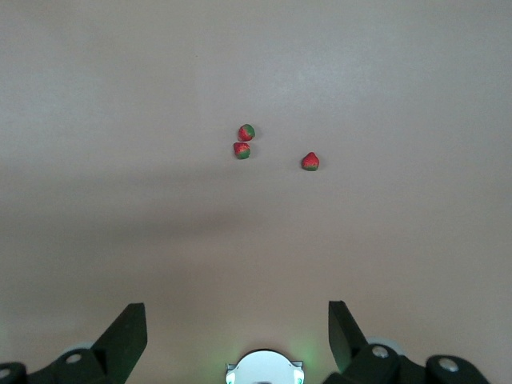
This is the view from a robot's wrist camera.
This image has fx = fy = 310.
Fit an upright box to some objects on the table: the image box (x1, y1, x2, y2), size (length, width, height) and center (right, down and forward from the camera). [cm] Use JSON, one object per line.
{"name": "red strawberry", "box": [238, 124, 255, 142], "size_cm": [3.2, 3.1, 2.2], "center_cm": [-1.8, -11.6, 60.9]}
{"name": "red strawberry", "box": [234, 142, 250, 159], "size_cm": [3.1, 2.8, 2.0], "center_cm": [-2.8, -8.2, 61.9]}
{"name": "red strawberry", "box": [302, 152, 320, 171], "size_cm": [3.5, 3.1, 2.0], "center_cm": [11.0, -6.1, 62.0]}

